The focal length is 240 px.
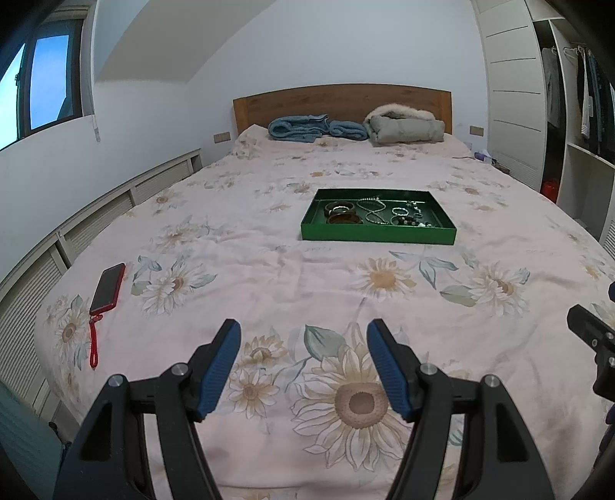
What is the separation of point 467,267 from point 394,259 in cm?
13.2

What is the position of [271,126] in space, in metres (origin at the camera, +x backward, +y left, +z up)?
(-1.424, 0.226, 0.906)

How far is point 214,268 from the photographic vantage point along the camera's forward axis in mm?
409

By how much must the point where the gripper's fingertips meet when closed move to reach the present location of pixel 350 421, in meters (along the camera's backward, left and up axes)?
(-0.047, -0.042, -0.114)

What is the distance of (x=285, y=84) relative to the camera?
156.7cm

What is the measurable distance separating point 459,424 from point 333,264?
0.29 meters

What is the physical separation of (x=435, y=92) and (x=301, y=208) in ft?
6.06

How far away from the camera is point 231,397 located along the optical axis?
0.707 feet

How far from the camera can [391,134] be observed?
1254 mm

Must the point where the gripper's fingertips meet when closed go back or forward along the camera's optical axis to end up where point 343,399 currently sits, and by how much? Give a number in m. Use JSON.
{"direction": "forward", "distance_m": 0.066}

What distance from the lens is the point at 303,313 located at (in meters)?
0.30

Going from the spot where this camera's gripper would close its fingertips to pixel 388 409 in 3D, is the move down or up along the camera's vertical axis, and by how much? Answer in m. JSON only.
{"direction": "down", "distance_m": 0.106}

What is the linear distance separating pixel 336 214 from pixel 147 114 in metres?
1.70

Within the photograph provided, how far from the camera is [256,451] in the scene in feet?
0.54

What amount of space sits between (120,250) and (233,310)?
0.47 meters

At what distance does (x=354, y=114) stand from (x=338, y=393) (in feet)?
6.37

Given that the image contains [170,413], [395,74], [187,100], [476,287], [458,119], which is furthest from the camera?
[187,100]

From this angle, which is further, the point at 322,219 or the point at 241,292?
the point at 322,219

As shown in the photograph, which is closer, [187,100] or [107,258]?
[107,258]

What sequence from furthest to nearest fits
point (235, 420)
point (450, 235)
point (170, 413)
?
point (450, 235)
point (235, 420)
point (170, 413)

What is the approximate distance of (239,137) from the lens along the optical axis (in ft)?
4.97

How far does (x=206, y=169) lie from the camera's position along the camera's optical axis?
1168 millimetres

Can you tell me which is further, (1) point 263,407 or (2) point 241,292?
(2) point 241,292

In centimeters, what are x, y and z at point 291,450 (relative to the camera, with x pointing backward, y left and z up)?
(-16.4, 1.2, -17.5)

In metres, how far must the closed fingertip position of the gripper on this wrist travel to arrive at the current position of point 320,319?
0.16

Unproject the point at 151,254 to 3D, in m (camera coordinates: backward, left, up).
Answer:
(-0.485, 0.370, 0.011)

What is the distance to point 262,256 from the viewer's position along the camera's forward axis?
0.42m
